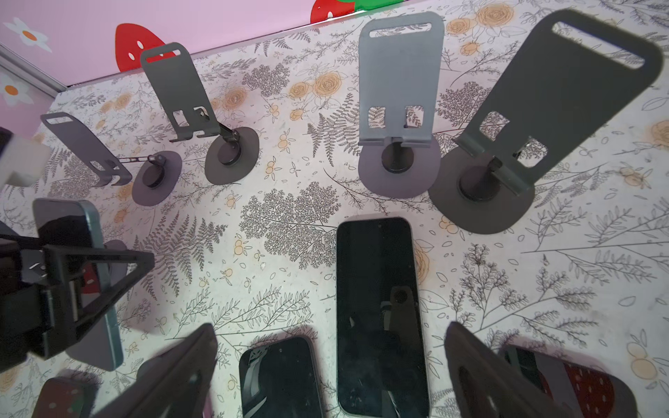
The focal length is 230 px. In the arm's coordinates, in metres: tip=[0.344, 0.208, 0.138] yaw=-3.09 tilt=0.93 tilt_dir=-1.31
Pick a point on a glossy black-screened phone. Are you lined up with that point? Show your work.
Glossy black-screened phone: at (382, 376)
Going straight down, the gripper lands at: (366, 328)
Error right in the image ≈ 0.009 m
Error up in the image ≈ -0.033 m
Image right, in the arm's axes = (cos(yaw), sin(yaw)) = (cos(-3.09), sin(-3.09)) = (-0.999, -0.052)
Image up, in the arm's axes = (-sin(yaw), cos(yaw)) = (0.052, -0.999)
Move = error right × image right + error up × image up = 0.009 × (-0.999, -0.052) + (-0.033) × (0.052, -0.999) = (-0.011, 0.032) m
Goal = tip + move = (0.344, 0.208) + (-0.011, 0.032) = (0.333, 0.240) m
Distance to move = √((-0.011)² + 0.032²) = 0.034 m
Lined up (within 0.02 m)? 0.034 ≥ 0.02, so no
